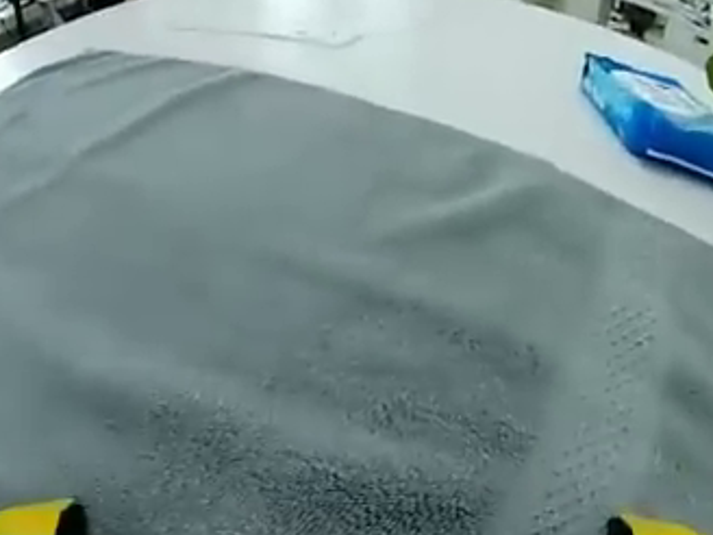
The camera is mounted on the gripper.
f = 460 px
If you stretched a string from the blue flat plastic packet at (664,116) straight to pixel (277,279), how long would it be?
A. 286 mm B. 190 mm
A.
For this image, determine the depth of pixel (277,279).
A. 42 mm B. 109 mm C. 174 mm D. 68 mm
C.
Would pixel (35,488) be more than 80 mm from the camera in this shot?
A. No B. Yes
B.
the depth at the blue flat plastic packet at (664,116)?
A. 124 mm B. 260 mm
B.
